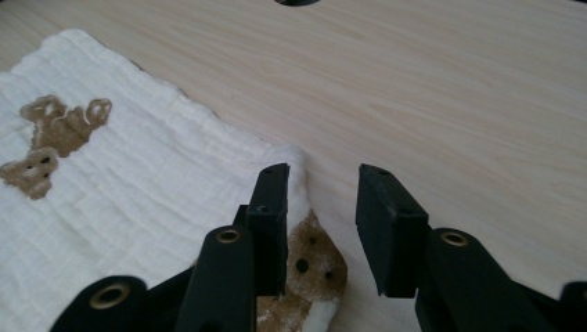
1. Is the camera closer to pixel x=324, y=107 than to pixel x=78, y=90?
[A] Yes
[B] No
A
2. Is the camera closer to pixel x=497, y=168 than to pixel x=211, y=134?
[A] No
[B] Yes
B
3. How far from pixel x=582, y=165 is pixel x=78, y=90?
[A] 529 mm
[B] 314 mm
B
4. Find the distance between pixel x=324, y=107 and pixel x=211, y=134.
[A] 31 mm
[B] 72 mm
[C] 108 mm
[D] 47 mm
B
